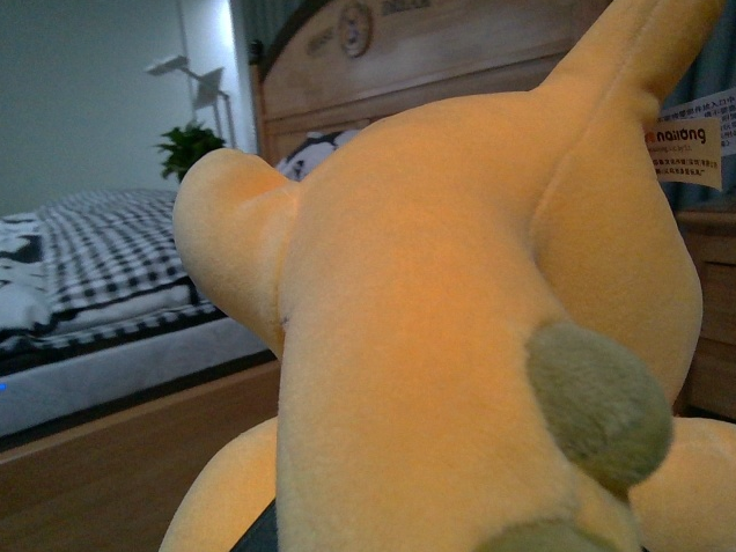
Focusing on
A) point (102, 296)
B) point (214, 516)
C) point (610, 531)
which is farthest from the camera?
point (102, 296)

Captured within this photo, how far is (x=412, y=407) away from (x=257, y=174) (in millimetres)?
94

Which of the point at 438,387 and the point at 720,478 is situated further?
the point at 720,478

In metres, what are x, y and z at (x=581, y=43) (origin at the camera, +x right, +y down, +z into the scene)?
(0.064, -0.070, 0.138)

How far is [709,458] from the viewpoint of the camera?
112 millimetres

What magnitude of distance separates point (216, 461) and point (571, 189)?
10.7 centimetres

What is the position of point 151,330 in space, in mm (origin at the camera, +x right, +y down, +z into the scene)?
(-288, 72, 609)

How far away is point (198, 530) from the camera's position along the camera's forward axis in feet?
0.315

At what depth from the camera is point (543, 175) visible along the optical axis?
4.27 inches

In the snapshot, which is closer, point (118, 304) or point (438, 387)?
point (438, 387)

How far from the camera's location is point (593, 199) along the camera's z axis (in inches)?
4.43

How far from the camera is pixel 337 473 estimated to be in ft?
0.200

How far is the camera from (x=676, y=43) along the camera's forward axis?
0.421 feet

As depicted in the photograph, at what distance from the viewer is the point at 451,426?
0.197 feet

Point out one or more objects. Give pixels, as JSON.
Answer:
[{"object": "orange-yellow plush toy", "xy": [436, 299]}]

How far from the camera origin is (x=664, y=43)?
0.128 metres

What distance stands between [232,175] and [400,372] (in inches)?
3.53
